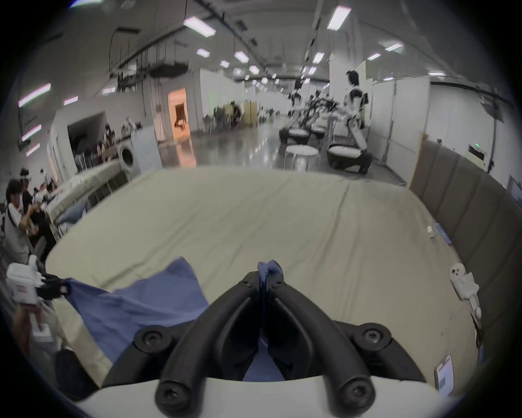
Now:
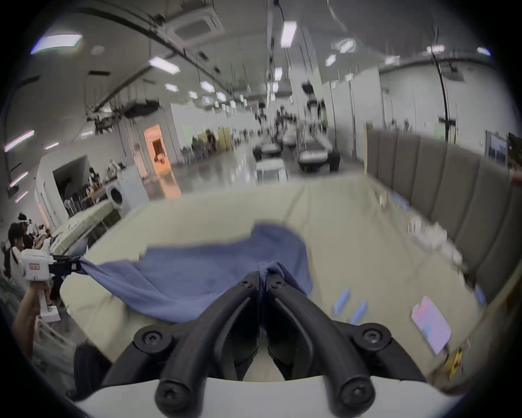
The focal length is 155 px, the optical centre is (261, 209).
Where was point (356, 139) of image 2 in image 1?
[390, 144]
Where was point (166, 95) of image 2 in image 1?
[196, 60]
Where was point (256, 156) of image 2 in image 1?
[282, 138]
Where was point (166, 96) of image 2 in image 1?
[196, 61]
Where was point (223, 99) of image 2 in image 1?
[256, 73]
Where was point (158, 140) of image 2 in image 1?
[181, 105]
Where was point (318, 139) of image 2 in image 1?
[353, 135]
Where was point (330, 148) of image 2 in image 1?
[364, 147]
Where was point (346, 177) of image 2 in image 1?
[390, 187]
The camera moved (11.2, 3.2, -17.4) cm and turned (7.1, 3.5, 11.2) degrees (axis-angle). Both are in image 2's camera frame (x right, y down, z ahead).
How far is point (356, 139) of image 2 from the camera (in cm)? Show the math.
Same point in image 1: (390, 144)
Lens distortion: too large to triangulate
Depth by eye ≈ 263.2 cm
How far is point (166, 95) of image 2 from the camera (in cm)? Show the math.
Same point in image 1: (196, 60)
Lens distortion: too large to triangulate
Depth by eye ≈ 534.0 cm
